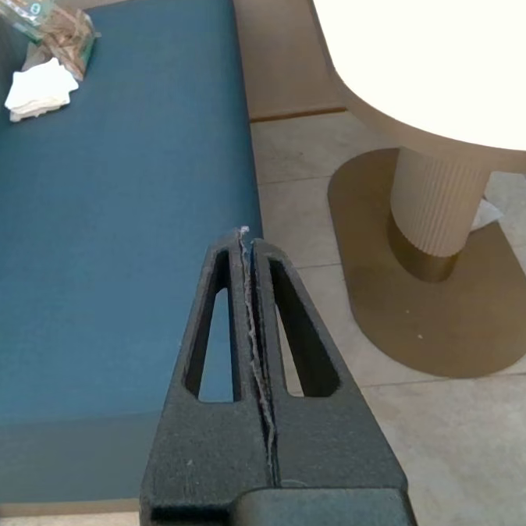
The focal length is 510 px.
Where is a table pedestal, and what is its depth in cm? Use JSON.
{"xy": [439, 289], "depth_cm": 116.0}
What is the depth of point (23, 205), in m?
0.868
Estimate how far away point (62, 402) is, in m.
0.605
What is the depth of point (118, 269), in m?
0.732
